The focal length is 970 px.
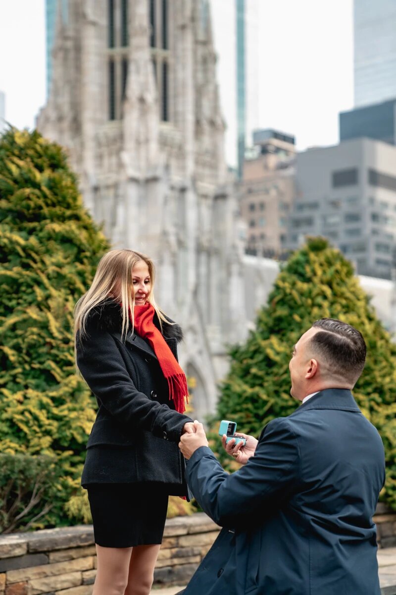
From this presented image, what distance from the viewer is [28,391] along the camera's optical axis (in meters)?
7.24

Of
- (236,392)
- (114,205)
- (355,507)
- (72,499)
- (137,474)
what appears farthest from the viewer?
(114,205)

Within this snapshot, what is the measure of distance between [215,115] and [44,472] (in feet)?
220

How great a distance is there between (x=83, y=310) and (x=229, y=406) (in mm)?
5149

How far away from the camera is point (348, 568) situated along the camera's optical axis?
10.8 ft

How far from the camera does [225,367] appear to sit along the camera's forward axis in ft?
231

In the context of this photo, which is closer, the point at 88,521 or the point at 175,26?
the point at 88,521

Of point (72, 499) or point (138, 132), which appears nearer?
point (72, 499)

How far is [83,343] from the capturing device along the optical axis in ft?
13.8

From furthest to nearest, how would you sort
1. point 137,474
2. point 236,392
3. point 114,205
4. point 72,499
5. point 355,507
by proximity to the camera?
point 114,205
point 236,392
point 72,499
point 137,474
point 355,507

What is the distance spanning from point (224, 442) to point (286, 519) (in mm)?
634

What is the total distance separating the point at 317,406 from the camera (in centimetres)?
350

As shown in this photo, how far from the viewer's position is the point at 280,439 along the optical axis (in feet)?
10.9

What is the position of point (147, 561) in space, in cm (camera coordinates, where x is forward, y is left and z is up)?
(427, 22, -116)

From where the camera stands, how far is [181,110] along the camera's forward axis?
230 ft

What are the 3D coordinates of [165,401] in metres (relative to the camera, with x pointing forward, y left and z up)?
(4.34, 0.15, -0.46)

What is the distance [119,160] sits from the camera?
215ft

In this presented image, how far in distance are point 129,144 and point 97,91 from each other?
23.4ft

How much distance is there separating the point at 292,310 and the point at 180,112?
62399mm

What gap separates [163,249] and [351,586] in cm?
5890

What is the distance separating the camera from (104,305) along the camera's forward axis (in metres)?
4.20

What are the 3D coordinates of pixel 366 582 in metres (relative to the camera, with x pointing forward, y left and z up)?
(3.33, -0.58, -0.98)

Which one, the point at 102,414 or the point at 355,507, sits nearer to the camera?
the point at 355,507
